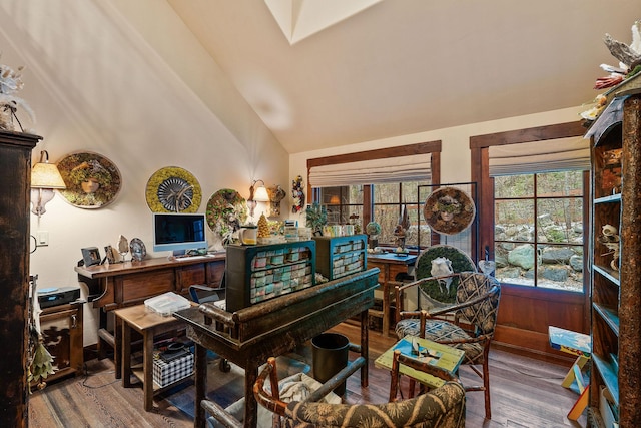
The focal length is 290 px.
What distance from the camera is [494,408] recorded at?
200cm

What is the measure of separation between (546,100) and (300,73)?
8.15 ft

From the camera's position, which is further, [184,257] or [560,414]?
[184,257]

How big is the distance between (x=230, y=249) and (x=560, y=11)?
2805 mm

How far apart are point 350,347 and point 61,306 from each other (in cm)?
231

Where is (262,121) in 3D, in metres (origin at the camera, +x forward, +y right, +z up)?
(4.34, -0.87, 1.38)

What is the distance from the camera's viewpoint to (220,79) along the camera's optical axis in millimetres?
3768

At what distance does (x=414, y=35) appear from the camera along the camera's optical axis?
257 centimetres

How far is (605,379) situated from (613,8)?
238cm

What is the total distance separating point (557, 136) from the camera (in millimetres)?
2695

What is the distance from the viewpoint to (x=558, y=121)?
2.70m

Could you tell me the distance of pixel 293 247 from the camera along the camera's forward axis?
162 centimetres

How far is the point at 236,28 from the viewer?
316 cm

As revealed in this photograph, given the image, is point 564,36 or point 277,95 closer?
point 564,36

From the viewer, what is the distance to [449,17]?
235 cm

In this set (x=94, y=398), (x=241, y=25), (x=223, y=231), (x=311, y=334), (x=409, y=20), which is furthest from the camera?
(x=223, y=231)

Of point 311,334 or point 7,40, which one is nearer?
point 311,334

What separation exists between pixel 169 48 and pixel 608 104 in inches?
151

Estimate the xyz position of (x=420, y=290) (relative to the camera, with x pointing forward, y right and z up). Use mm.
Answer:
(3113, 1074, -821)

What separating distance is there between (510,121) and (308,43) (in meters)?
2.21

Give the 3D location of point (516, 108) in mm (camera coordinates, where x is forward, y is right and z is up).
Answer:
(2836, 1923, 1033)

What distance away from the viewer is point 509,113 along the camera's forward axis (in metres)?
2.90

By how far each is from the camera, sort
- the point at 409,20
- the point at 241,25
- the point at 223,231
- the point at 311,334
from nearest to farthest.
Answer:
the point at 311,334 → the point at 409,20 → the point at 241,25 → the point at 223,231
